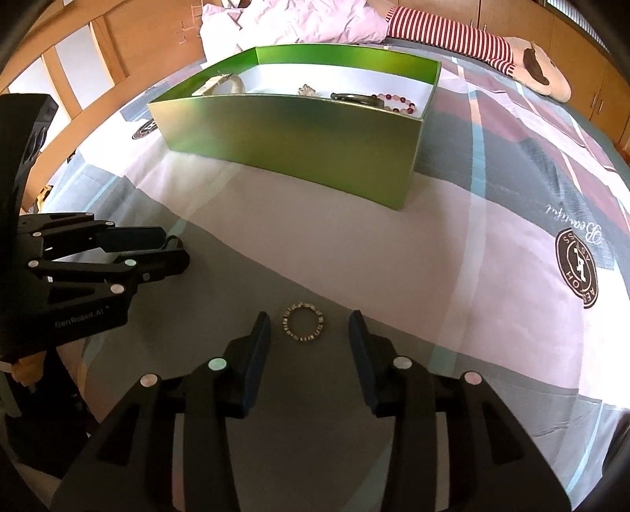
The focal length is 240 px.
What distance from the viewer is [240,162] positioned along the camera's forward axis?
0.663 feet

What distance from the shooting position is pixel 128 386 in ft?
0.357

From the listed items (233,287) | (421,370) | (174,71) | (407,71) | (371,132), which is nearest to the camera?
(421,370)

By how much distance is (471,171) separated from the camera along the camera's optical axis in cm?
17.9

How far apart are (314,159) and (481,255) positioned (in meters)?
0.135

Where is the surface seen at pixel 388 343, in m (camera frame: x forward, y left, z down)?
(0.089, -0.031, 0.035)

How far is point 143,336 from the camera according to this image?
0.419 feet

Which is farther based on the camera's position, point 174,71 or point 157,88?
point 174,71

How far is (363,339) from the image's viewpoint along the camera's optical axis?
92mm

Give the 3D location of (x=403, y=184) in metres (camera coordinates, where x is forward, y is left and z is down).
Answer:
(0.140, -0.058, -0.045)

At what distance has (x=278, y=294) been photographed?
138 millimetres

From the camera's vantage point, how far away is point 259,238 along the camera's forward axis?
0.523 ft

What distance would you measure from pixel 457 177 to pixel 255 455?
0.246m

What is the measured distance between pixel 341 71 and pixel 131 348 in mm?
373

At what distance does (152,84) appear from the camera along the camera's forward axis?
427mm

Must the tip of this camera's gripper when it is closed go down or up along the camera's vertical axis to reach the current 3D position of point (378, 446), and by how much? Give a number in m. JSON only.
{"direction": "down", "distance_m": 0.058}

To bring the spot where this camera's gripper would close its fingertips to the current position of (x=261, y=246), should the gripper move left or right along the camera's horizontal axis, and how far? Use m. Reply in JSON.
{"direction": "left", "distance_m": 0.034}

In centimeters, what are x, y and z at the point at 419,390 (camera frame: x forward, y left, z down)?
(6.1, -3.3, 4.1)

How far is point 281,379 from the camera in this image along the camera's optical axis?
0.370ft

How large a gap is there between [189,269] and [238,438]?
112mm

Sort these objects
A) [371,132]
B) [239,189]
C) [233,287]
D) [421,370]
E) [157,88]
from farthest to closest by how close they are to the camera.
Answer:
[157,88] → [239,189] → [233,287] → [371,132] → [421,370]

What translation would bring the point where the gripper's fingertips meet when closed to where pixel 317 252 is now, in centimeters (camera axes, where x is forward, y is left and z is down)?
(2.1, -0.3, -3.9)

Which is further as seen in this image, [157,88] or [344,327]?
[157,88]

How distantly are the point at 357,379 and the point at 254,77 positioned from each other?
0.402m

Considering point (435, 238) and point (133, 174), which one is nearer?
point (435, 238)

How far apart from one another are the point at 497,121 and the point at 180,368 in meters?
0.441

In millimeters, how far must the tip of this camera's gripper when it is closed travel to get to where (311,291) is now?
18
